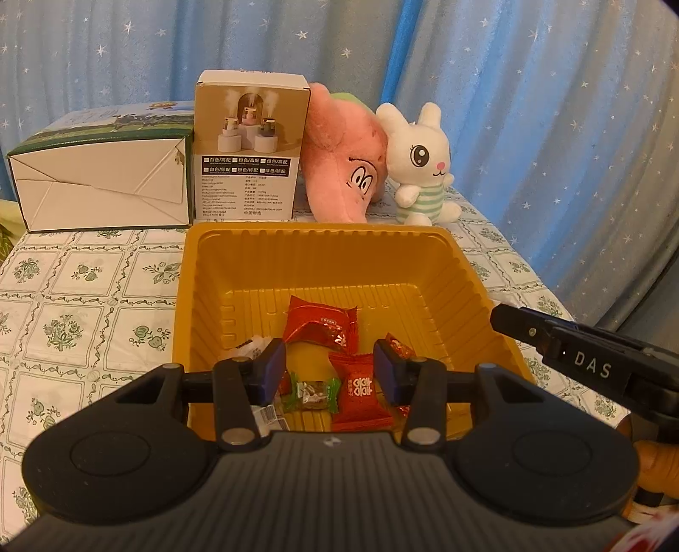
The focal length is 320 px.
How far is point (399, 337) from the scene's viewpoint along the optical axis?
30.6 centimetres

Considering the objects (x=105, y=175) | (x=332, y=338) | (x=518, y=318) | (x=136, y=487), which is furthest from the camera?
(x=105, y=175)

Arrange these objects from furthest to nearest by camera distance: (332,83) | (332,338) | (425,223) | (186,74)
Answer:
1. (186,74)
2. (332,83)
3. (425,223)
4. (332,338)

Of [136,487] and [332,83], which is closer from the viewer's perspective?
[136,487]

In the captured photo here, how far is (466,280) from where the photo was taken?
297 millimetres

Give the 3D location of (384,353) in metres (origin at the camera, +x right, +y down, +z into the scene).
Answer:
(0.020, 0.033, 0.117)

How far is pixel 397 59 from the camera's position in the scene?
485mm

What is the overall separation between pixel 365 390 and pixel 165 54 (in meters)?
0.720

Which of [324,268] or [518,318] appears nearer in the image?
[518,318]

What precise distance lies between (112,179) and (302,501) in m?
0.395

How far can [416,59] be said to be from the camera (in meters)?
0.476

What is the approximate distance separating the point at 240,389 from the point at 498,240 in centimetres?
53.8

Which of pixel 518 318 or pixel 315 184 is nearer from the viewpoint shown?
pixel 518 318

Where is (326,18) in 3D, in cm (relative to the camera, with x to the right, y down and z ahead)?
(-1.0, -46.5, 45.5)

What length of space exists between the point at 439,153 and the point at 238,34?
0.455m

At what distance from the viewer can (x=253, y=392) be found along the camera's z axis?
89mm

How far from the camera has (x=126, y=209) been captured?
0.333 metres

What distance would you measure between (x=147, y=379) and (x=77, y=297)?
27.8 cm

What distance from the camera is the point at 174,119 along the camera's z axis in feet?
1.111

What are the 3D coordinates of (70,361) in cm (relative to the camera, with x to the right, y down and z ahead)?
(-23.6, 8.4, 20.5)

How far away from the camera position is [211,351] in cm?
22.8

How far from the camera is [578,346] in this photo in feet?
0.370

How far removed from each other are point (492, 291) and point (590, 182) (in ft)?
2.174
